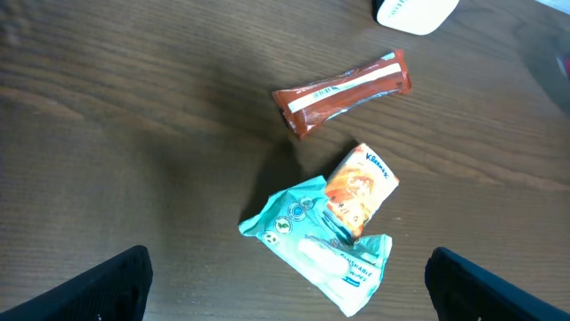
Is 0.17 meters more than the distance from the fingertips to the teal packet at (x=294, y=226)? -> Yes
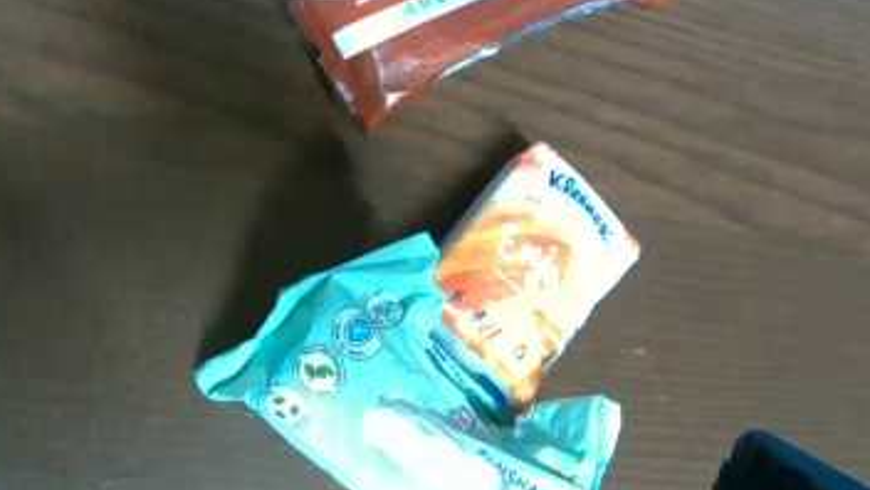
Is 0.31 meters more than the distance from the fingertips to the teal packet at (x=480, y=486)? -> Yes
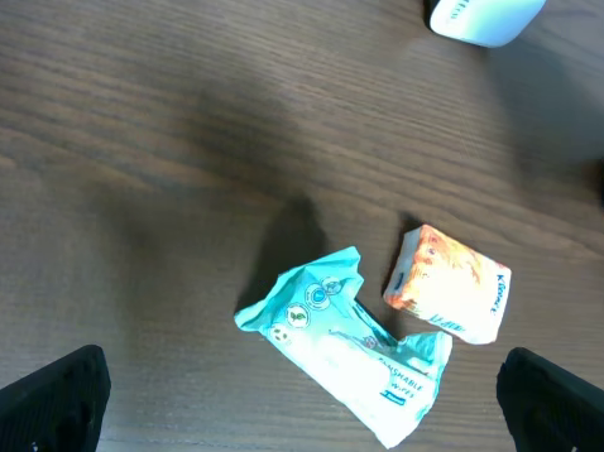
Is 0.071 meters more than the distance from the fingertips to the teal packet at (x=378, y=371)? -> No
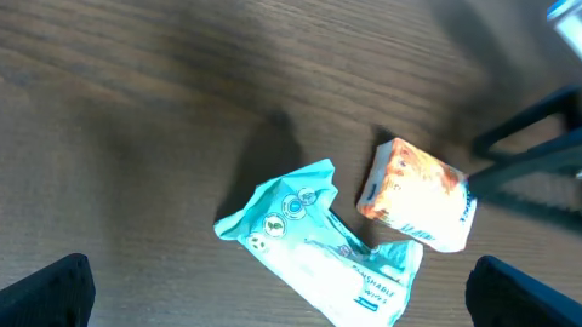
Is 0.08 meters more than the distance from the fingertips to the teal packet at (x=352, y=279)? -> No
